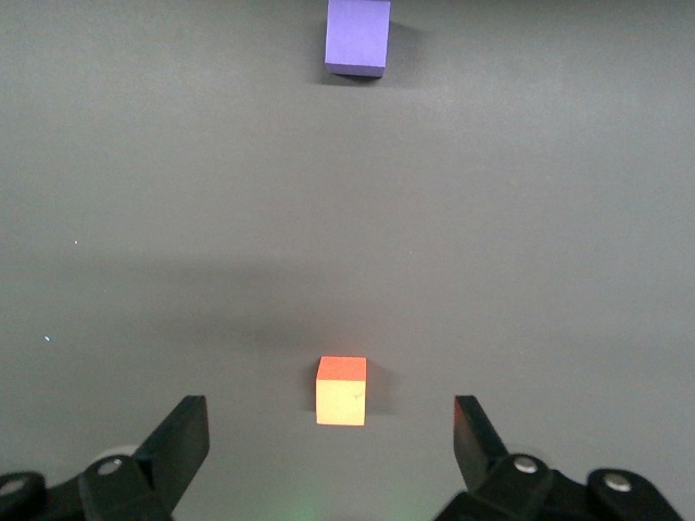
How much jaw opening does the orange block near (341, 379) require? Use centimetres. Somewhere near 6.0 centimetres.
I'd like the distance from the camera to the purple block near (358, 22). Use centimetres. It's roughly 40.9 centimetres from the lens.
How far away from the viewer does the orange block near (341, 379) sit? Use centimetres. Depth: 51.5 centimetres.
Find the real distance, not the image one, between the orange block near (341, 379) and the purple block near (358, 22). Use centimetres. Around 39.4 centimetres.
